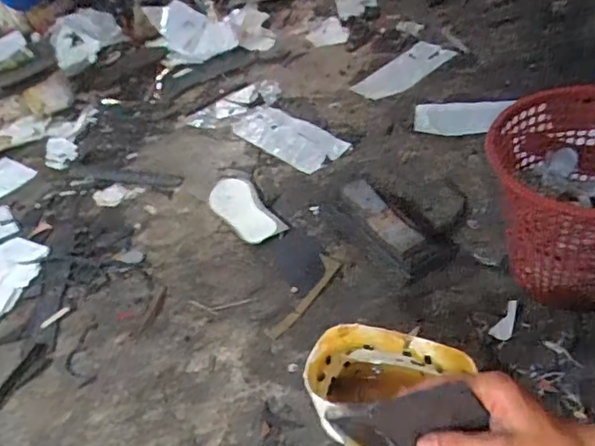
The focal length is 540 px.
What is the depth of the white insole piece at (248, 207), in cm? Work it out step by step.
Endpoints: (218, 180), (267, 239)
True span ~ 14.9 cm
Span in pixels = sqrt((267 - 218)**2 + (239 - 180)**2) = 77 px
Distance from the camera = focal length * true span / span in pixels = 540 * 14.9 / 77 = 104.5 cm
